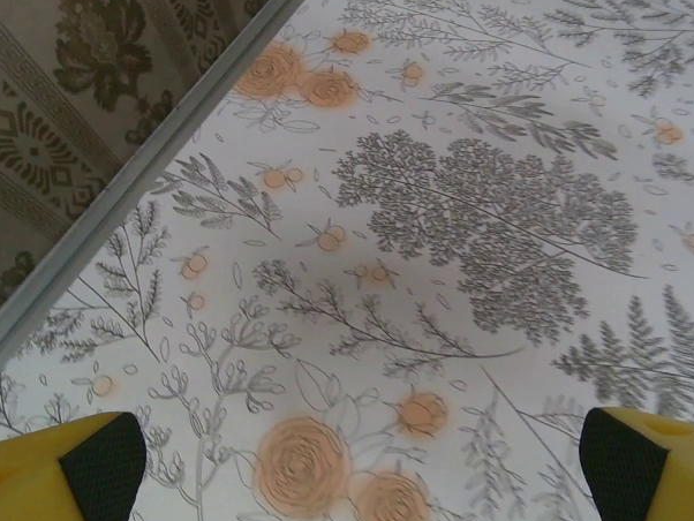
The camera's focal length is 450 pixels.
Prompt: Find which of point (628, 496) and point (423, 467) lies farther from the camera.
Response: Point (423, 467)

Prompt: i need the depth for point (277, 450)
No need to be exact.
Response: 7 inches

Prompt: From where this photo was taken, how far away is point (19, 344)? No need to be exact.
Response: 8 inches

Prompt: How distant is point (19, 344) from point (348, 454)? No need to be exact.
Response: 6 inches

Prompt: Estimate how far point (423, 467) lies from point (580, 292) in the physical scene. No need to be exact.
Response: 4 inches

